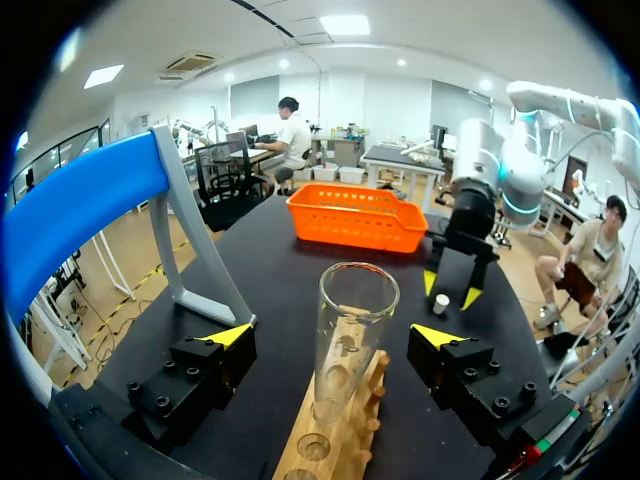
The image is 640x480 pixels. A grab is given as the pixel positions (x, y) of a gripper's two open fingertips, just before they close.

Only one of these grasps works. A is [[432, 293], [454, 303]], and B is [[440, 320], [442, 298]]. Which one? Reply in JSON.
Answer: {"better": "B", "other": "misses"}

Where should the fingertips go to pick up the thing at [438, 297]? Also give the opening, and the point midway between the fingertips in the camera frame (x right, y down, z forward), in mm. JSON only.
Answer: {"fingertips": [[427, 302], [449, 314]], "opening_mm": 42, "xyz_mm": [172, 93, 297]}

